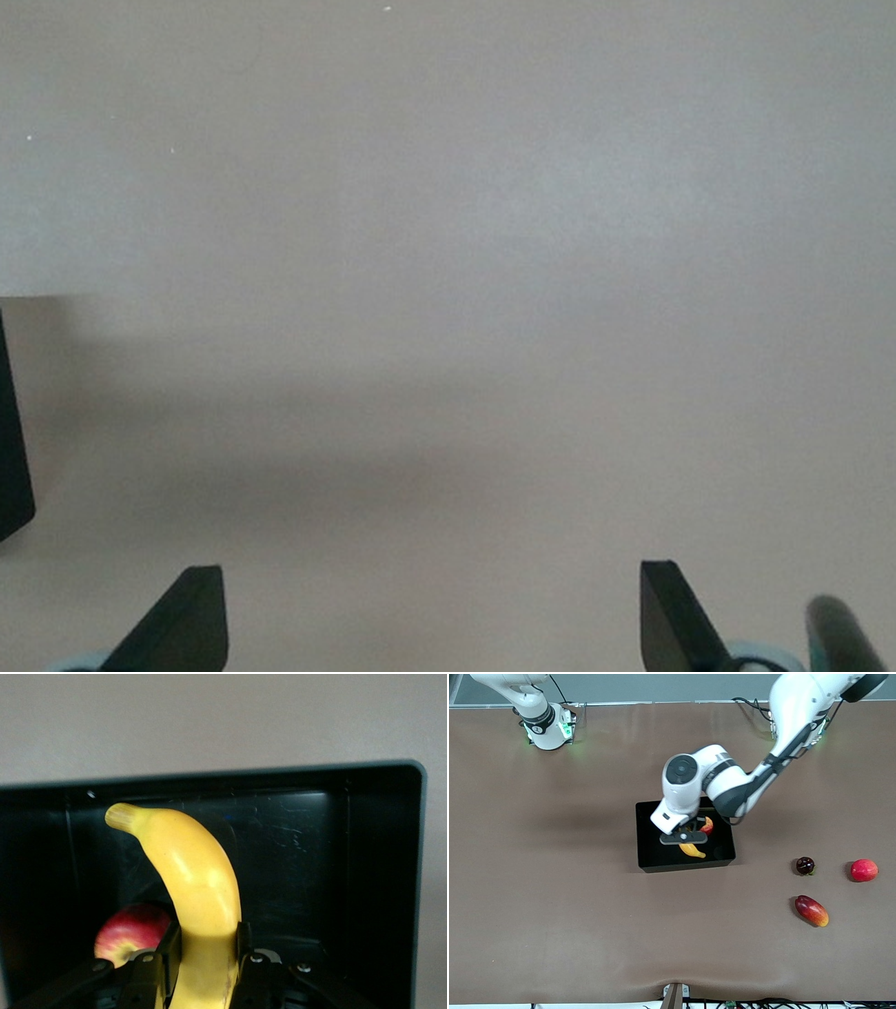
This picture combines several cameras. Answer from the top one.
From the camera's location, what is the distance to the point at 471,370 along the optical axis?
672 millimetres

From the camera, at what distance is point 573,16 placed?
63.1cm

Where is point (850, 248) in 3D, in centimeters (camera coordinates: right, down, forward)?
(37.4, -8.1, 63.3)

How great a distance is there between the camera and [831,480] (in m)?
0.656

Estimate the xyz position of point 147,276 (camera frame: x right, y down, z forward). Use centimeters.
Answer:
(-28.7, -5.8, 68.7)

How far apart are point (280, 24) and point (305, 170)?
136mm

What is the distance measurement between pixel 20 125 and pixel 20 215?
0.086 metres

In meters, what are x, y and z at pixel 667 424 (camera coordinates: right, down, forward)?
(0.209, 0.085, 0.663)

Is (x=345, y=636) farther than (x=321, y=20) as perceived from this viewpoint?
Yes

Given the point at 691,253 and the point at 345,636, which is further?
the point at 345,636

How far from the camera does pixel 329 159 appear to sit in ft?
2.172

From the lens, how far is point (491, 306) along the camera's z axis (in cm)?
66.5

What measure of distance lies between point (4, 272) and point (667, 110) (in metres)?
0.652

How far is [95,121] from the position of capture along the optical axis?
67.5cm

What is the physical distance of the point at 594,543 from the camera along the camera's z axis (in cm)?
68.1

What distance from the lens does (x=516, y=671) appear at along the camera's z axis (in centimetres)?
70.0

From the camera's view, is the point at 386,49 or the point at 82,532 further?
the point at 82,532

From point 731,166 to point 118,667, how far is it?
64.0 cm

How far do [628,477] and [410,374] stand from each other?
23.2 cm

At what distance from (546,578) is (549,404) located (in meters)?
0.171

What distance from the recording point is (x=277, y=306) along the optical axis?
0.680 meters
